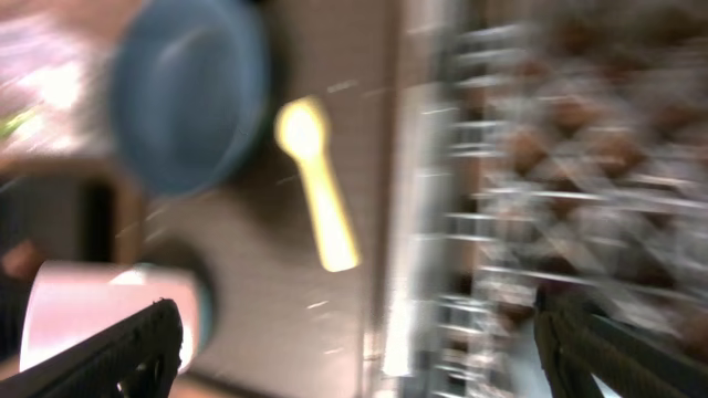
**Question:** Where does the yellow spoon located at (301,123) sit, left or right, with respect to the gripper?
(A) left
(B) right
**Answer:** (A)

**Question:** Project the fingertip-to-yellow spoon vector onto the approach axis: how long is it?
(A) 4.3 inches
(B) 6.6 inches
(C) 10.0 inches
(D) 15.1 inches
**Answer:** (C)

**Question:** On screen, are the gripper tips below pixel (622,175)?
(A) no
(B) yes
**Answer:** (B)

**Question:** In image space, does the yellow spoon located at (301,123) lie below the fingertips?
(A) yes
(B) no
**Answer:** (B)

